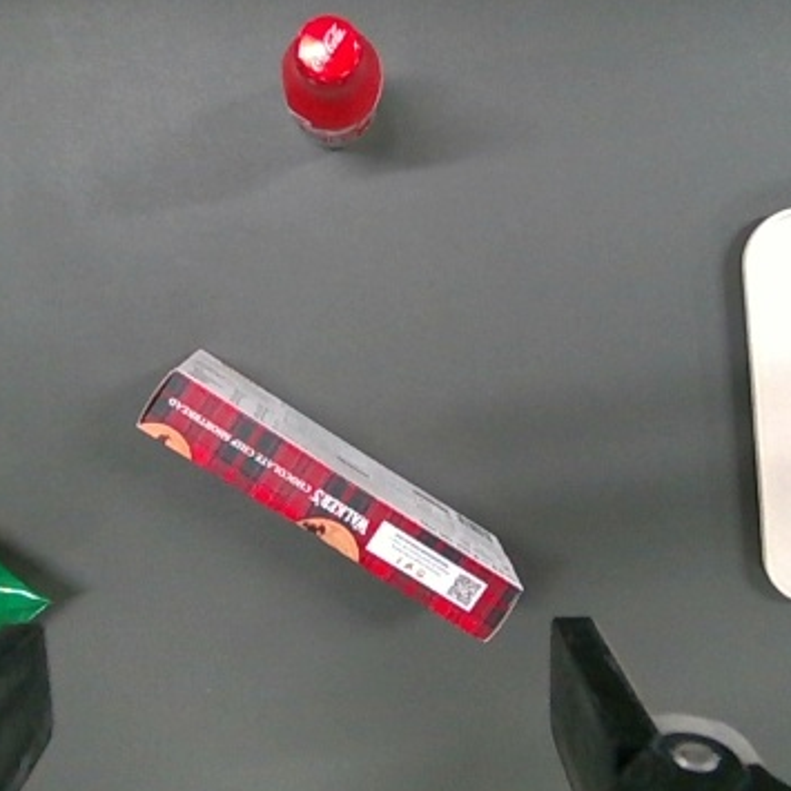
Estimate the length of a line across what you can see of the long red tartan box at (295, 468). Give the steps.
Physical span ≈ 23.6 cm
Endpoints: (163, 384), (511, 605)
Apparent span = √((511 - 163)² + (605 - 384)²) = 412 px
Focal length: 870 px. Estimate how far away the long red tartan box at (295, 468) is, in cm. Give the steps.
Depth = focal length · physical span / apparent span = 870 · 23.6 / 412 = 49.8 cm
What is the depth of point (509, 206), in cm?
54.9
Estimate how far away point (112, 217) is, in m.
0.548
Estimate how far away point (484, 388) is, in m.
0.566
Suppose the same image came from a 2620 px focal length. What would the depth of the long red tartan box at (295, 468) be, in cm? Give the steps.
Depth = focal length · physical span / apparent span = 2620 · 23.6 / 412 = 150.1 cm
